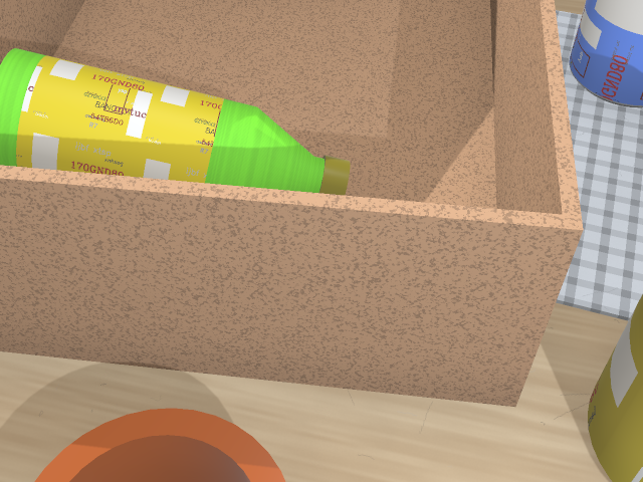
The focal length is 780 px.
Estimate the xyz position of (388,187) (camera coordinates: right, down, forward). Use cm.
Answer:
(3.7, -3.0, 43.9)

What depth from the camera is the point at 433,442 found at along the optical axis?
342 millimetres

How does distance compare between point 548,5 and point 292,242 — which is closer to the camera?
point 292,242

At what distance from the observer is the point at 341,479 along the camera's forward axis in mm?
331

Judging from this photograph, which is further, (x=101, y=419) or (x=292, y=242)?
(x=101, y=419)

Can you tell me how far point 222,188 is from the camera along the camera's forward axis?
0.901 ft

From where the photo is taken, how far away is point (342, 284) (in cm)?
30.0

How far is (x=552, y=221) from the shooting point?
264 mm

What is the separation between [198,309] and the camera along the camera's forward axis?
32.5cm

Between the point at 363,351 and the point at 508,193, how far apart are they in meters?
0.117

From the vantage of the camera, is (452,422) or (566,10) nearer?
(452,422)

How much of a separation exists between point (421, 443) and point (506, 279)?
0.313ft

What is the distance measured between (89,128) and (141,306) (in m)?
0.094

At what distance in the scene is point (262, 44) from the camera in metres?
0.526

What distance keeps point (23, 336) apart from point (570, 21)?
41.0cm

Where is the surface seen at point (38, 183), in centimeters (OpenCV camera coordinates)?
(-10.0, -2.0, 27.7)

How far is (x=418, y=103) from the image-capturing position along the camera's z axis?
48.6 centimetres

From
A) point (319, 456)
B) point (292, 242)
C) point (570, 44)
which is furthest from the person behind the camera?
point (570, 44)

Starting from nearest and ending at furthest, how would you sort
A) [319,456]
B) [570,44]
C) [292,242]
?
[292,242]
[319,456]
[570,44]

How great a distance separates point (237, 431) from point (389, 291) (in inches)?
3.05

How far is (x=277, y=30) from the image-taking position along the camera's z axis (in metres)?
0.537

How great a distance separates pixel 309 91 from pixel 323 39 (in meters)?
0.056

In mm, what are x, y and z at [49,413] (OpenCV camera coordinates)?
(-122, 77, 351)
